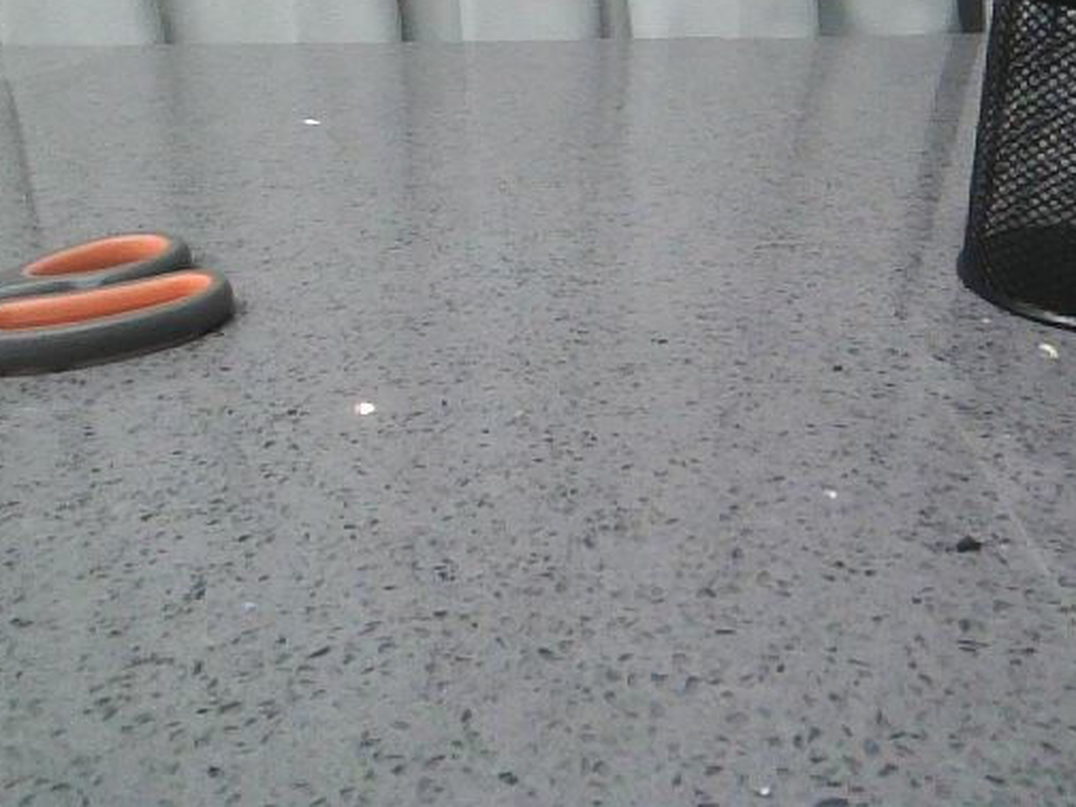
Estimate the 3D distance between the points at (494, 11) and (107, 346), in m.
0.461
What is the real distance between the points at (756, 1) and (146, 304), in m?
0.487
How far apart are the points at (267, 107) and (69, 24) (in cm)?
13.6
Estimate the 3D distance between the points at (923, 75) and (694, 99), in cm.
16.8
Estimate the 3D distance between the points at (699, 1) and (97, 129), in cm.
42.1
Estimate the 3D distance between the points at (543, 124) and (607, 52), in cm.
8.1
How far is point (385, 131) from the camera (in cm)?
72.6
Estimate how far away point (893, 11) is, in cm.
73.9
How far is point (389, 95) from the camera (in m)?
0.720
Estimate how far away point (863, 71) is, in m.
0.754
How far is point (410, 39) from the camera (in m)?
0.748
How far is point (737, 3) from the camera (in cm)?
69.5
